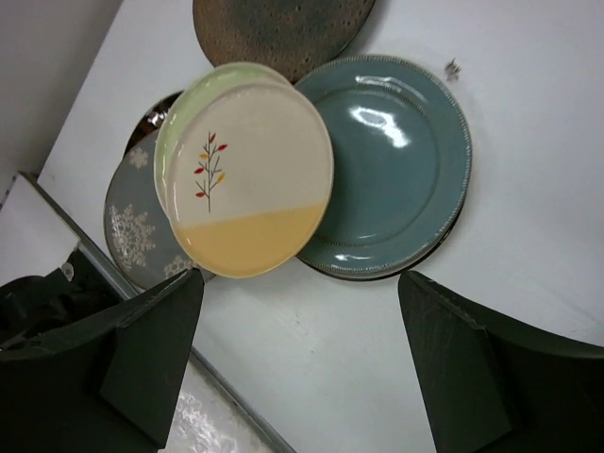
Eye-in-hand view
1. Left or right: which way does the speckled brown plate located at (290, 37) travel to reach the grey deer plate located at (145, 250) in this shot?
left
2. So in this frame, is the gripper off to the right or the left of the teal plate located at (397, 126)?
left
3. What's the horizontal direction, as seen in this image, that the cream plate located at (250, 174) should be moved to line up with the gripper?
right
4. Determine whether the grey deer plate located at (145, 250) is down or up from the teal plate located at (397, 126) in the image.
down
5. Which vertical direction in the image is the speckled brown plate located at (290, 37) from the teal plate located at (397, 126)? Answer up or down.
up
